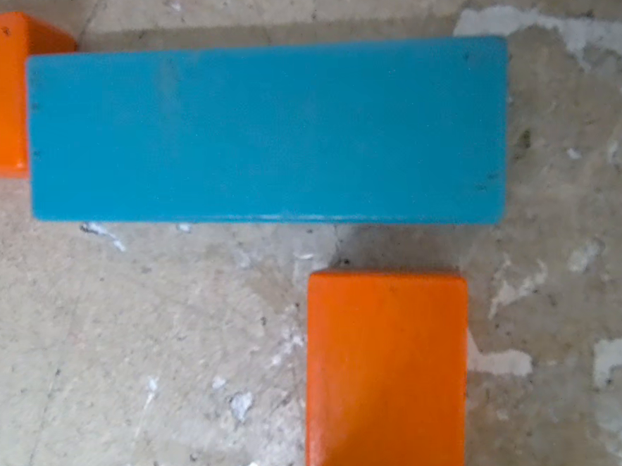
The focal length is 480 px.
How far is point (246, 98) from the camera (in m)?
0.09
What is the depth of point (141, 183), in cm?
8.8
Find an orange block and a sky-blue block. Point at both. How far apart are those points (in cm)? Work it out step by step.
Orange block: pixel (386, 322), depth ~ 8.3 cm
Sky-blue block: pixel (334, 132), depth ~ 8.3 cm
Difference in the image plane ~ 3.2 cm
Depth difference = 8.3 - 8.3 = 0.0 cm
Total distance = sqrt(difference in the image plane**2 + depth difference**2) = sqrt(3.2**2 + 0.0**2) = 3.2 cm
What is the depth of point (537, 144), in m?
0.09
